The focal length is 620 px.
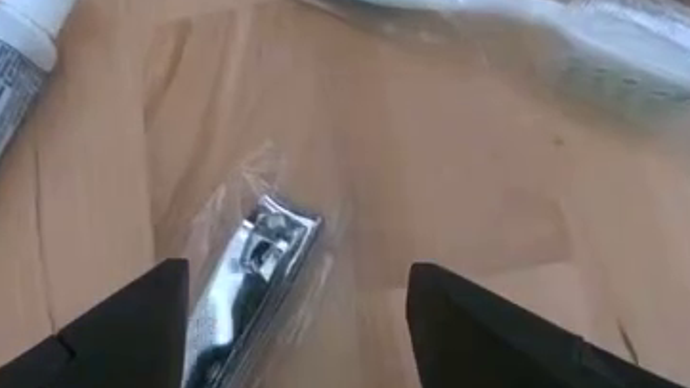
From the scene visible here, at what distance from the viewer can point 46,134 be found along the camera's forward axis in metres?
0.154

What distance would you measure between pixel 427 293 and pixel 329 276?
44mm

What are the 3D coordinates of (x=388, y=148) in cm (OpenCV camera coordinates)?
(1.0, -1.1, 14.9)

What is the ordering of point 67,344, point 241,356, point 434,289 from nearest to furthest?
point 67,344 → point 434,289 → point 241,356

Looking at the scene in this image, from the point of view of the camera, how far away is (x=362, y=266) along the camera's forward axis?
14.1 centimetres

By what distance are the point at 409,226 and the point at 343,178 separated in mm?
19

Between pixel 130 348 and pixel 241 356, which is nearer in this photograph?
pixel 130 348

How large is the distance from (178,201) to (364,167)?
4.5 centimetres

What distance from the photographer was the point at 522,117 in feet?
0.491

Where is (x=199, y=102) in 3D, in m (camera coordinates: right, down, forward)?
(-0.037, -0.023, 0.154)

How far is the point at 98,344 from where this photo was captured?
0.069 m

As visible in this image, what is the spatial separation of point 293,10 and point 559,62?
0.066 meters

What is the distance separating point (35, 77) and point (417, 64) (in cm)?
9.6

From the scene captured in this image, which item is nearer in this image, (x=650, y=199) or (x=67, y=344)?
(x=67, y=344)

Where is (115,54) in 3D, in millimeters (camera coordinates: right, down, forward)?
(-62, -38, 159)

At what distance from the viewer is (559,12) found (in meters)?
0.137

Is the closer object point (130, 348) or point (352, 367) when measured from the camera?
point (130, 348)

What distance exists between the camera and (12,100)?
145mm

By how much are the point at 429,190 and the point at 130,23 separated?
3.57 inches

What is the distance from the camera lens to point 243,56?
15.7cm

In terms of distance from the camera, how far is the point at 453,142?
0.488 ft

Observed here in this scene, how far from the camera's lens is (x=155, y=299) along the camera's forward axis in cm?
8.5

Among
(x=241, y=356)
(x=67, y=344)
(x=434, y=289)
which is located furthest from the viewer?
(x=241, y=356)
